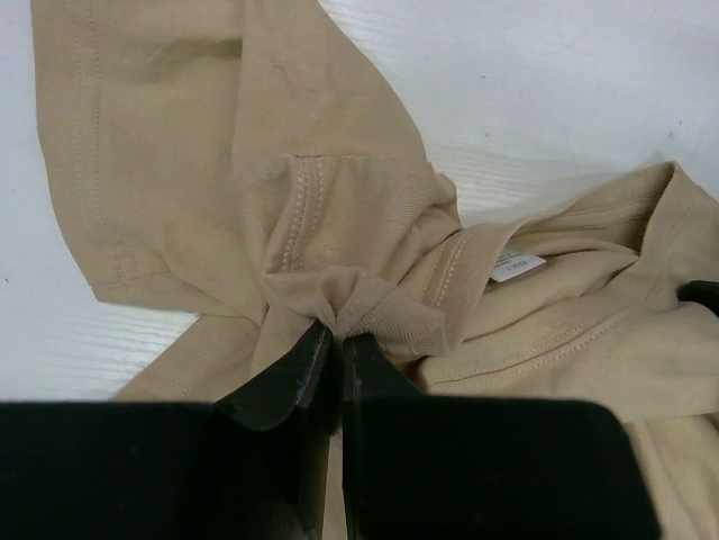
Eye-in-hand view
Are the camera and pixel [107, 46] separated by more than 0.3 m?
No.
Are the camera and pixel [167, 200] separated by more than 0.1 m?
Yes.
Are the camera and pixel [126, 200] separated by more than 0.1 m?
Yes.
Are the camera and pixel [666, 124] separated by more than 0.36 m?
No.
